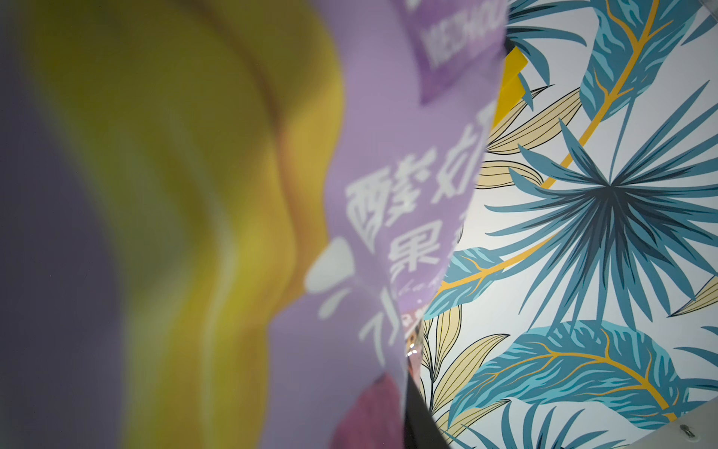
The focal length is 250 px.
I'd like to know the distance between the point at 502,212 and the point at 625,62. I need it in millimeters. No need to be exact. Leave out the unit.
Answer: 333
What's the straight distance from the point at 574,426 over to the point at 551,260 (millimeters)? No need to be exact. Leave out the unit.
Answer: 393
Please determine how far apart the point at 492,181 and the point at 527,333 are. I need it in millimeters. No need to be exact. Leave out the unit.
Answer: 342
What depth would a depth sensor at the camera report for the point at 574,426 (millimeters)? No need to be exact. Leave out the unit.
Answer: 602
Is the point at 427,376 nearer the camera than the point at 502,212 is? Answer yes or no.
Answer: no
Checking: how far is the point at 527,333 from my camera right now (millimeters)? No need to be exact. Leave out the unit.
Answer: 583
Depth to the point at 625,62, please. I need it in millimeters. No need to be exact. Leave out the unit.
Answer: 477
